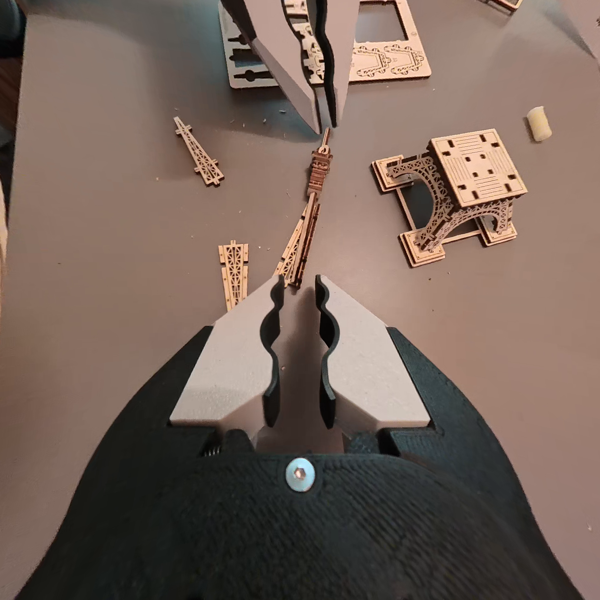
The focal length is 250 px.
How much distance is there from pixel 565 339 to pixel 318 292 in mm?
180

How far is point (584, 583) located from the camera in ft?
0.46

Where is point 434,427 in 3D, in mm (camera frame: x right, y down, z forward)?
(33, 31, 62)

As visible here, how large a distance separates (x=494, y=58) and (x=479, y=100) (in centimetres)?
5.2

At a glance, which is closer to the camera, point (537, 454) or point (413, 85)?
point (537, 454)

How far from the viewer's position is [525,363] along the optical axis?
16.6 centimetres

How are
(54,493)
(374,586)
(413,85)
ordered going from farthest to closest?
(413,85), (54,493), (374,586)

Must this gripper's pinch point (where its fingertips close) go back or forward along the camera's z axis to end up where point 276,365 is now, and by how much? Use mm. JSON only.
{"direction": "back", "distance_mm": 75}

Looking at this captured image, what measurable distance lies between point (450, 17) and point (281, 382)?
1.137ft

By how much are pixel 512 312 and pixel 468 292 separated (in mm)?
32

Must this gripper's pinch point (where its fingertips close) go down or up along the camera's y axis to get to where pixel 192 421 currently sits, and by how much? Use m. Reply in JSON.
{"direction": "down", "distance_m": 0.045}

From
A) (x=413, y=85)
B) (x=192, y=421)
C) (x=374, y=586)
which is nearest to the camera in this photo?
(x=374, y=586)

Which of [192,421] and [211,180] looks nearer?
[192,421]

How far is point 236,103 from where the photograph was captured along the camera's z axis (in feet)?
0.63

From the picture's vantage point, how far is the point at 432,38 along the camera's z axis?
0.22 metres

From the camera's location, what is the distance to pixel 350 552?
41mm

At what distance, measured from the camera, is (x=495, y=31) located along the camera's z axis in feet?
0.75

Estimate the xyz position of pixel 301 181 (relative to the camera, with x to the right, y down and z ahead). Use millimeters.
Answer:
(1, -85, 181)

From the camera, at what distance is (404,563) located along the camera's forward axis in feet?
0.13

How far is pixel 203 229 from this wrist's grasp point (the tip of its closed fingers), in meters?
0.07

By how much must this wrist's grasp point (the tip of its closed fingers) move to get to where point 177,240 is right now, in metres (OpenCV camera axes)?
(-0.080, -0.025, 0.012)

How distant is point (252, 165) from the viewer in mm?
181

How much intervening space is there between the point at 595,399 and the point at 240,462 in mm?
236

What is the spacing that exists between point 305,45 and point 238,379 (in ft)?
0.87

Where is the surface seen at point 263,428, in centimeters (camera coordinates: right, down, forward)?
(-2.1, 7.4, 14.5)

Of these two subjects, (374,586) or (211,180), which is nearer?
(374,586)

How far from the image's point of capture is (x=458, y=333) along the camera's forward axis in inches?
6.56
